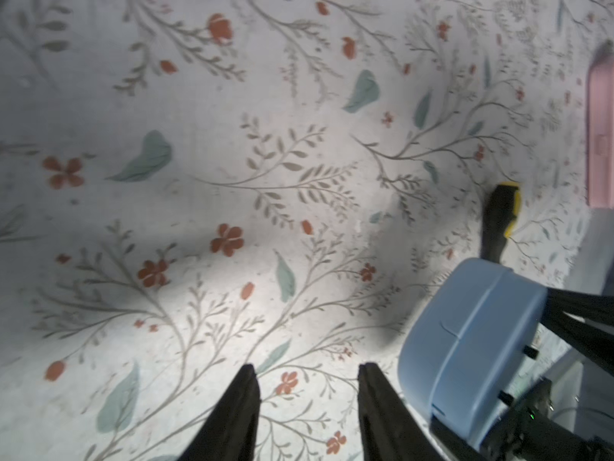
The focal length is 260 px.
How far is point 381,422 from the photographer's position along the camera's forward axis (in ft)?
0.234

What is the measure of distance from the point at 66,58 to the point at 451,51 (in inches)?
9.44

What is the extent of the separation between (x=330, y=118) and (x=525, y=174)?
0.269 m

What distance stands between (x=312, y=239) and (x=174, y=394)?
0.104 m

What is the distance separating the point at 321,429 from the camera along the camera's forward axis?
18.2cm

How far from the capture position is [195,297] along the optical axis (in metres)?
0.128

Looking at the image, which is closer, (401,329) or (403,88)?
(403,88)

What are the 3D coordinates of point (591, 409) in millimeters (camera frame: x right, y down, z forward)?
(581, 342, 532)

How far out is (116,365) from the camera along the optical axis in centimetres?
11.4

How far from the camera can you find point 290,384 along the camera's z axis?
164mm

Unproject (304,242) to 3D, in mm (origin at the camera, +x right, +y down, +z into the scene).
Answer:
(-2, 7, 156)

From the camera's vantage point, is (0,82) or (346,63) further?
(346,63)

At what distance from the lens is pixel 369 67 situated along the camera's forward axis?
0.539ft

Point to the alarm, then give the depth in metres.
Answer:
[468,342], 0.125 metres

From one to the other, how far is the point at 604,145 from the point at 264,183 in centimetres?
50.1

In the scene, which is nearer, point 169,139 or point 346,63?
point 169,139

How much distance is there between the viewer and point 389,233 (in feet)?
0.633

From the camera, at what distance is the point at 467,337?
0.414 ft
